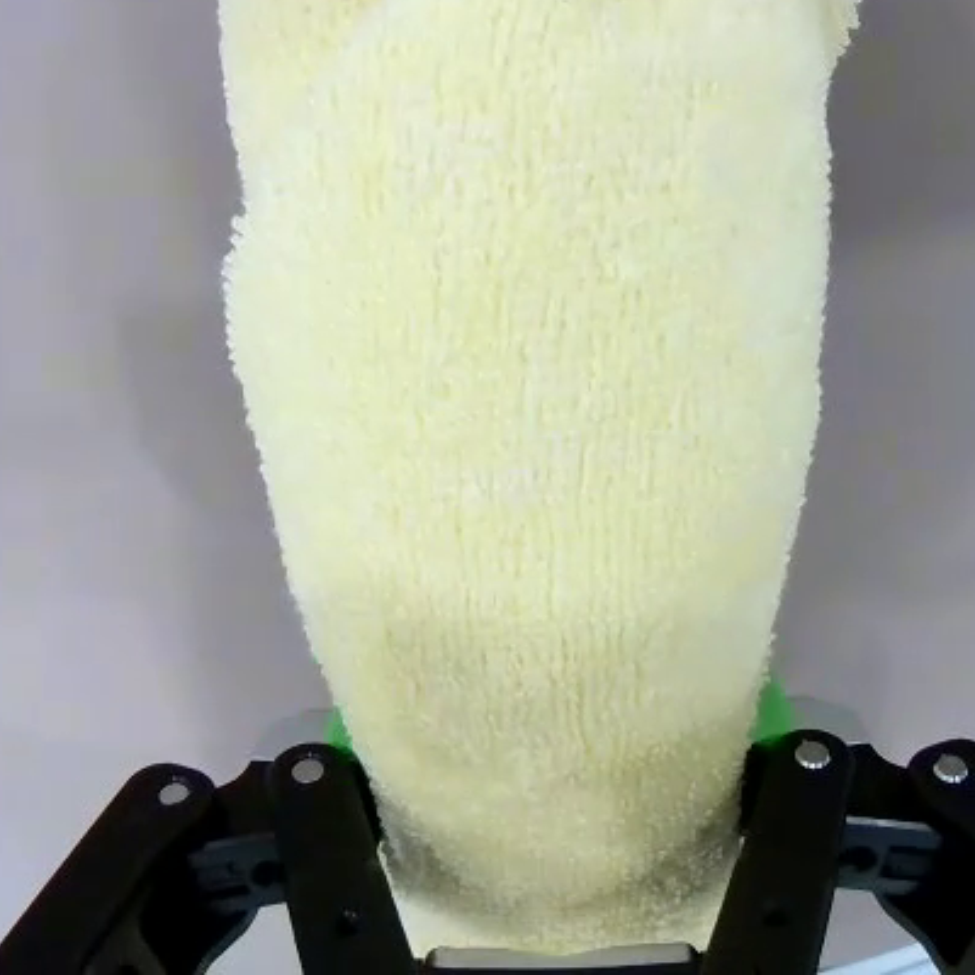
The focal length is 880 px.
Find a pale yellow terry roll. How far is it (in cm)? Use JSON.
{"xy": [528, 81], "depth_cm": 7.5}
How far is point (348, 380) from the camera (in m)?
0.085
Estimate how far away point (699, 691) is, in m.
0.096
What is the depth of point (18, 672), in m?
0.178
